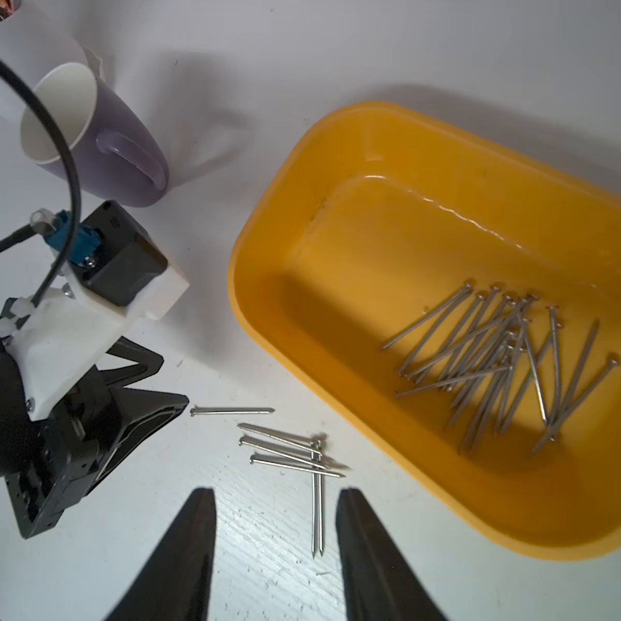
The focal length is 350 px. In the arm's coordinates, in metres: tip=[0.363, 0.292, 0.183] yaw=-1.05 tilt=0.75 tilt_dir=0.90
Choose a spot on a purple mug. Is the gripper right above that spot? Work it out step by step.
Purple mug: pixel (110, 151)
Where the gripper would land: (354, 434)
Offset right in the image ~ -0.163 m
Offset up in the image ~ 0.195 m
Image right, in the arm's axes = (cos(yaw), sin(yaw)) = (cos(-1.05), sin(-1.05)) = (0.498, -0.867)
Image up, in the arm's axes = (-sin(yaw), cos(yaw)) = (0.867, 0.498)
Move = offset right * image right + offset up * image up = -0.163 * (0.498, -0.867) + 0.195 * (0.867, 0.498) = (0.088, 0.238) m
New position = tip + move = (0.363, 0.292) + (0.088, 0.238) = (0.451, 0.530) m
Length of the move = sqrt(0.088**2 + 0.238**2) = 0.254 m
Lined up (within 0.02 m)? 0.254 >= 0.02, so no
